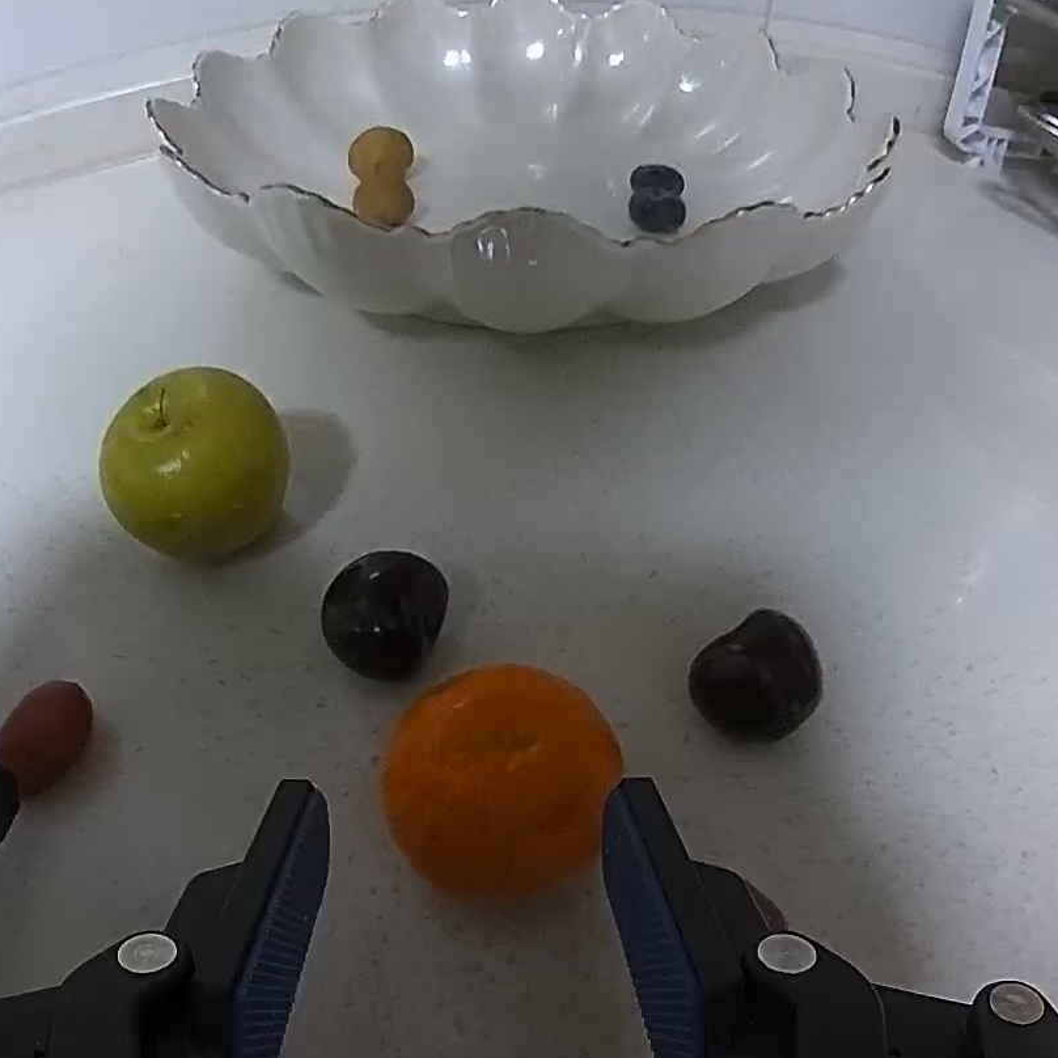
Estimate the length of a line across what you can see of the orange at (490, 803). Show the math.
Real span: about 4.5 cm
Opposite edges: (463, 898), (531, 667)
Span in the image = sqrt((531 - 463)^2 + (898 - 667)^2) = 241 px
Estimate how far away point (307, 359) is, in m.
0.26
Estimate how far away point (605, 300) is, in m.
0.21
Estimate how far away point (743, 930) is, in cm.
8.0
